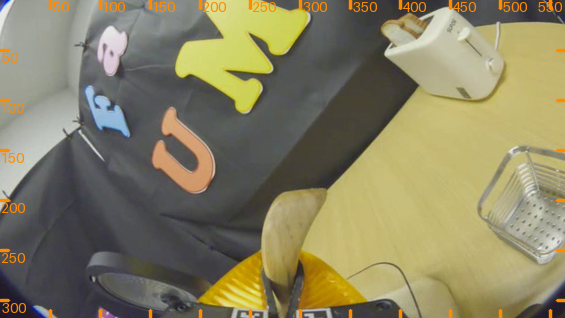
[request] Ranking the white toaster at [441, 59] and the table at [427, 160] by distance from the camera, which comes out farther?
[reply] the table
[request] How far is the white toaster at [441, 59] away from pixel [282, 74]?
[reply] 39.7 cm
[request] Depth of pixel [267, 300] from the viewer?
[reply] 8.0 cm
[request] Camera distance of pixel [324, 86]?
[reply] 55.7 cm
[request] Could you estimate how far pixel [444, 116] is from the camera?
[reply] 38.7 cm
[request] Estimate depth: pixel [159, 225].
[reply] 99.0 cm
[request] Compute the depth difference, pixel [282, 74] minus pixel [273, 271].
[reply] 46.4 cm
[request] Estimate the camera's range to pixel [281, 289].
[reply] 9.7 cm
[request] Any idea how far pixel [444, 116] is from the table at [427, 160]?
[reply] 12.2 cm
